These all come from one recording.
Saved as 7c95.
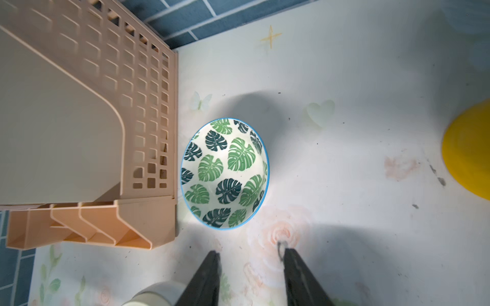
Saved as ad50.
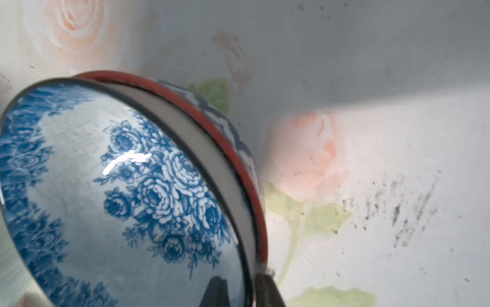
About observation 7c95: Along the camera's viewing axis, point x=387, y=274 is 180 millimeters out.
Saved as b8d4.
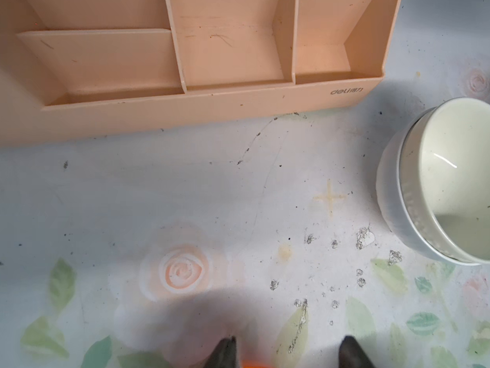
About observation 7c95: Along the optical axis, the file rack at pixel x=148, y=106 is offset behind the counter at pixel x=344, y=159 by 56 millimeters.
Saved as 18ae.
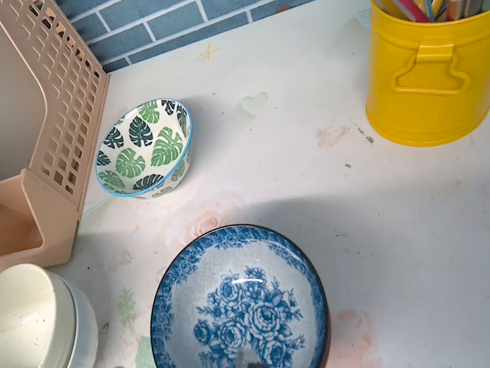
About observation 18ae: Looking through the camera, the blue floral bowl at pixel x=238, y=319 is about 251 millimeters away.
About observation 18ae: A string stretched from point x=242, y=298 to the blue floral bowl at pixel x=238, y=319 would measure 15 millimeters.
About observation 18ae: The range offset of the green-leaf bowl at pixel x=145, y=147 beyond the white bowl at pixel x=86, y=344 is 153 millimeters.
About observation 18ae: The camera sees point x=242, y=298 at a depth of 257 millimeters.
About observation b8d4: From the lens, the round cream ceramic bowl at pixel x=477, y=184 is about 197 millimeters away.
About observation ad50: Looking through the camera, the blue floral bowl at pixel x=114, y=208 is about 142 millimeters away.
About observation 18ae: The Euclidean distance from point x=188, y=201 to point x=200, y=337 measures 149 millimeters.
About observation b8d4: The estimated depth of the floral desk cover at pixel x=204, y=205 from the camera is 219 millimeters.
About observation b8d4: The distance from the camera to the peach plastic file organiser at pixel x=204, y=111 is 207 millimeters.
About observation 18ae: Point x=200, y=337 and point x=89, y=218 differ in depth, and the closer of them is point x=200, y=337.
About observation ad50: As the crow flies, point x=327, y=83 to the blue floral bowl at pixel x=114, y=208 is 123 millimeters.
